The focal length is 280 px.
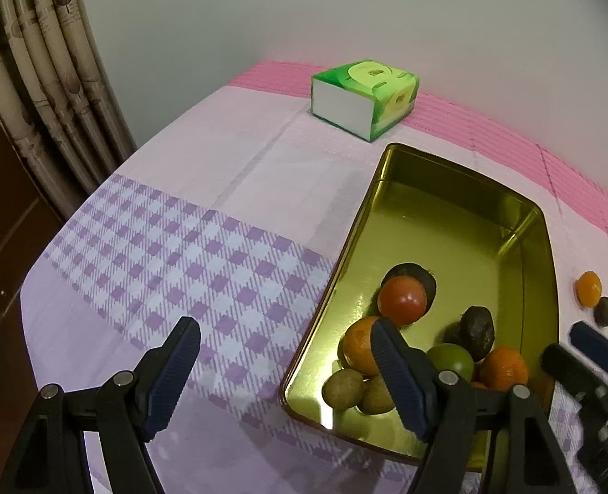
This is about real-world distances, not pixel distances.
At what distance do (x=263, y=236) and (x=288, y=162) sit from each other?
102 millimetres

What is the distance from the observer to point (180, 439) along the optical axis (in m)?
0.141

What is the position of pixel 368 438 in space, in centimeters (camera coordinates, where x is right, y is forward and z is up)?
(4.3, 14.6, -12.2)

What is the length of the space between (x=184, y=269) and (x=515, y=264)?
310mm

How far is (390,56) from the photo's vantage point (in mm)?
397

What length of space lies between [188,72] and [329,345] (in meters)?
0.733

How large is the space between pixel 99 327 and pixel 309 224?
20.4 centimetres

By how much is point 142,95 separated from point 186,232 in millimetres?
792

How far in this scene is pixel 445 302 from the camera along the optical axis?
0.662 ft

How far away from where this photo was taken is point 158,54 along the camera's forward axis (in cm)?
55.7

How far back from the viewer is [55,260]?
0.214 metres

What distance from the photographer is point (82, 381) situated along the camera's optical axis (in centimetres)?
15.2

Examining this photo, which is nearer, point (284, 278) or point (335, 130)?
point (284, 278)

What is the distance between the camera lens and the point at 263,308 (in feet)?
0.648

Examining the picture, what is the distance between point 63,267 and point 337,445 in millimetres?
295

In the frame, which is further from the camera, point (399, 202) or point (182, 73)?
point (182, 73)

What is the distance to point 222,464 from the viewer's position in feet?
0.441

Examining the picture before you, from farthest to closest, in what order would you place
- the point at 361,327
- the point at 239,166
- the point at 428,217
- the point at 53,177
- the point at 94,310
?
the point at 53,177 → the point at 239,166 → the point at 428,217 → the point at 94,310 → the point at 361,327

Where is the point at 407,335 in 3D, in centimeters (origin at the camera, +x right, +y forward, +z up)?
(7.6, 18.7, -6.4)

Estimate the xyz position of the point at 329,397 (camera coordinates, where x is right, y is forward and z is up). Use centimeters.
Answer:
(1.7, 15.0, -8.9)

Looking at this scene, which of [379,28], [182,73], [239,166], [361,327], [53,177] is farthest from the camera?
[53,177]

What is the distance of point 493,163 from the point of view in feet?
1.031

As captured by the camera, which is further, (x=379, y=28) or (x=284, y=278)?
(x=379, y=28)
